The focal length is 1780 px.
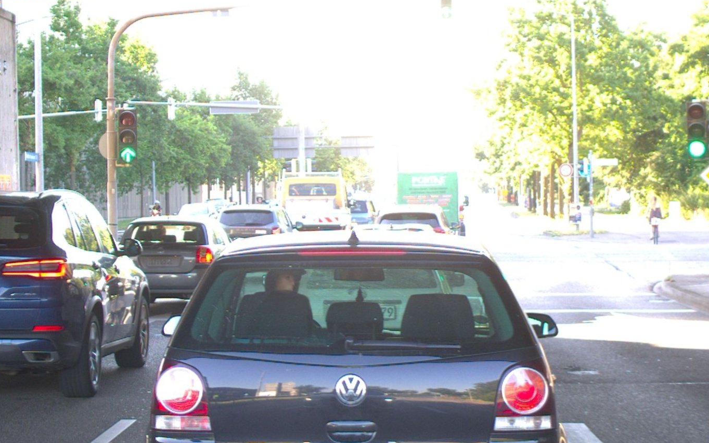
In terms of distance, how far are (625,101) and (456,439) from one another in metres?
74.1

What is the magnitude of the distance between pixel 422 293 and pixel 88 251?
28.2ft

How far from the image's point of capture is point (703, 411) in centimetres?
1413

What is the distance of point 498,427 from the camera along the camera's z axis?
6.05 metres

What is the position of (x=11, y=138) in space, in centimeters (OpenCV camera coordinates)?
(-556, -134, 2876)

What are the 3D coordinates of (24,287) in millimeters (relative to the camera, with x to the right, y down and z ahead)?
(-2571, 508, 13796)

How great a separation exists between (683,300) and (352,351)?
24.3m

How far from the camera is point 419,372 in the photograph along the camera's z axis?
6105mm

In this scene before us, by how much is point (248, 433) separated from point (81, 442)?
6052 millimetres

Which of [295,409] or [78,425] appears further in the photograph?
[78,425]

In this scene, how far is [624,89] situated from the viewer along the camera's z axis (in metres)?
79.6

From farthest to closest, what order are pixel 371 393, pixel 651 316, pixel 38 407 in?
pixel 651 316 → pixel 38 407 → pixel 371 393

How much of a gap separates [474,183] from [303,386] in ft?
149

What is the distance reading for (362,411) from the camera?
20.1ft

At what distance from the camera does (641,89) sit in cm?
7901

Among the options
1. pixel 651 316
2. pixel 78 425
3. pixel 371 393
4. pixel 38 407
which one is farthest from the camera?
pixel 651 316

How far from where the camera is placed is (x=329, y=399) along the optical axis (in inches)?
239

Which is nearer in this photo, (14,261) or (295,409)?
(295,409)

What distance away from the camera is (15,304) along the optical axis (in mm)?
13778

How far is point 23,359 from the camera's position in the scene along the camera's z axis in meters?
13.7

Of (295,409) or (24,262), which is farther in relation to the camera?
(24,262)

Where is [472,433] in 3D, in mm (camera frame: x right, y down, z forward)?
(400, 716, 6049)

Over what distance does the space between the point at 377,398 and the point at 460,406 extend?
0.29m
